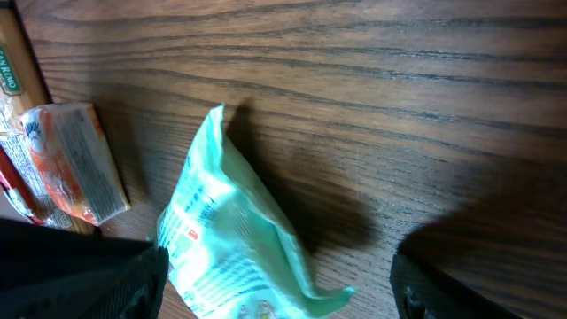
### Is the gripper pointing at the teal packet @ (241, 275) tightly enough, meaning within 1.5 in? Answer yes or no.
Yes.

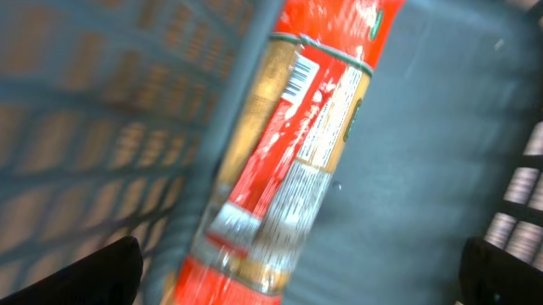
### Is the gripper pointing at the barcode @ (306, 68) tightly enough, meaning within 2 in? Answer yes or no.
Yes.

